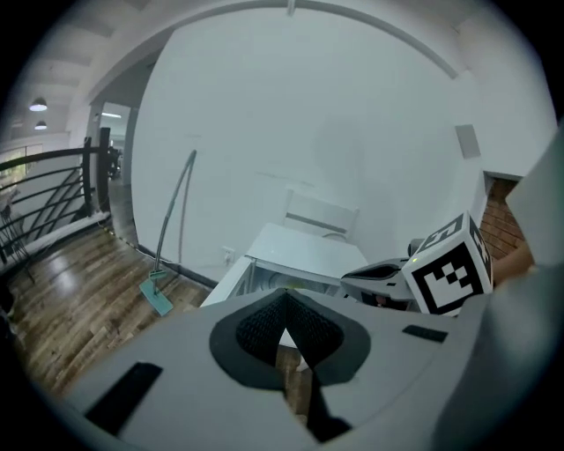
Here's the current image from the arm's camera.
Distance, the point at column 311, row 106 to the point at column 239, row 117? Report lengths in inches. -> Close to 13.4 inches.
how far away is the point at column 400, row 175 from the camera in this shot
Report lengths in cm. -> Estimated at 51.7 centimeters.
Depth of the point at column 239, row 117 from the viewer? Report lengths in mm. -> 518 millimeters.
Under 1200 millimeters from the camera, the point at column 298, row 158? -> yes
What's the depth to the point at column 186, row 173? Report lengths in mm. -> 624 millimeters, roughly.
